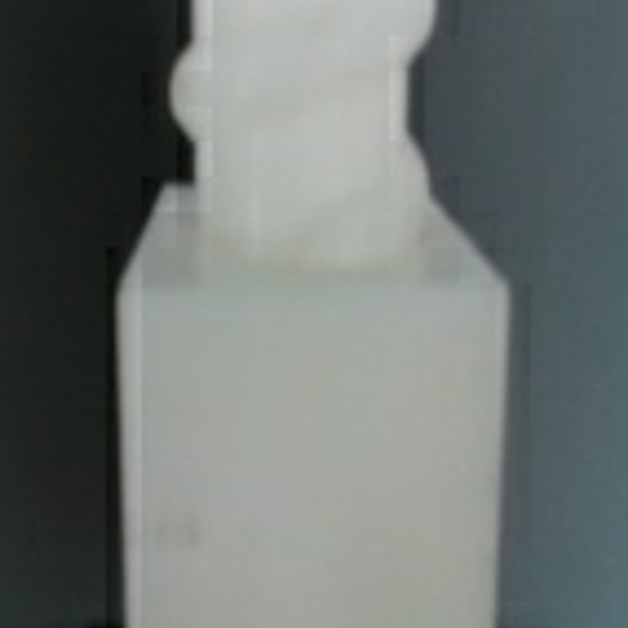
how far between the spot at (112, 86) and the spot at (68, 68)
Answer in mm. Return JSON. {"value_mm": 7}
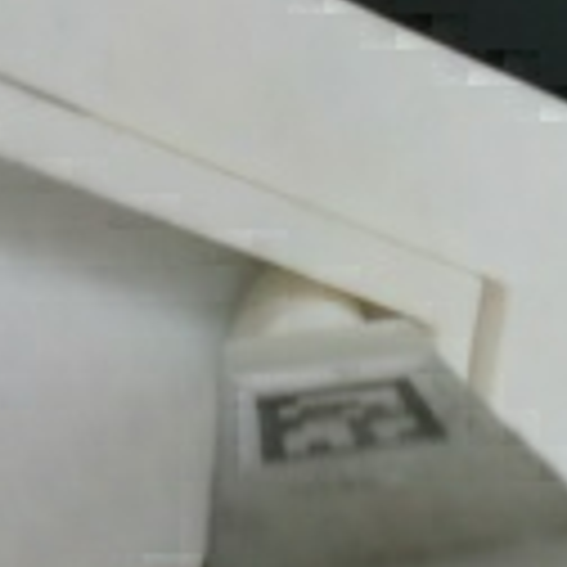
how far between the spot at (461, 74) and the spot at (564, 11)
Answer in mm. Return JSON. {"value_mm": 44}
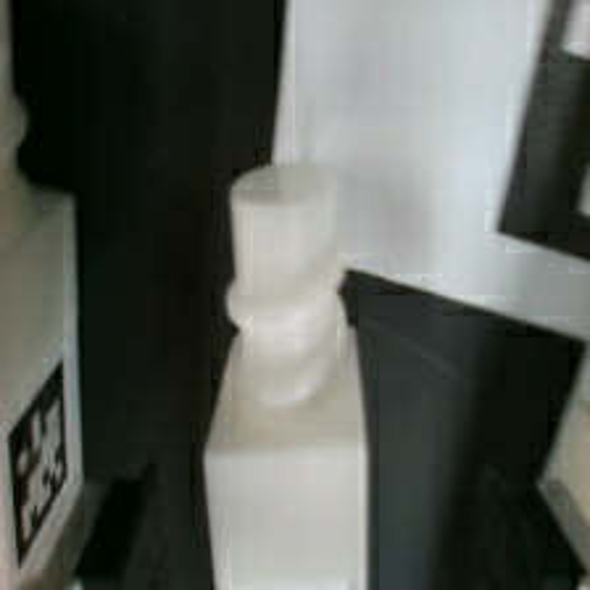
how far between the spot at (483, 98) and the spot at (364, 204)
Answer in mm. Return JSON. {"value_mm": 28}
